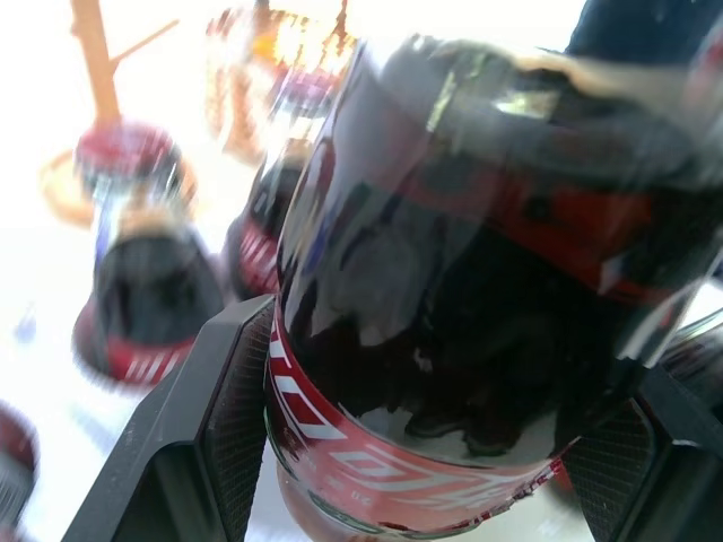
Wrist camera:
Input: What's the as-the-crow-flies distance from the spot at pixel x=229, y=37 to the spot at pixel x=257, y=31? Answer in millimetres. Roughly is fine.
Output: Approximately 25 millimetres.
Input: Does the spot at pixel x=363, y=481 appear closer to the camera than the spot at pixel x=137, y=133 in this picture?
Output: Yep.
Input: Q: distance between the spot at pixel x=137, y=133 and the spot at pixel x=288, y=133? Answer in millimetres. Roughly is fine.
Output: Approximately 67 millimetres.
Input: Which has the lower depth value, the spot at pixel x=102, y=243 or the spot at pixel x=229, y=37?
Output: The spot at pixel x=102, y=243.
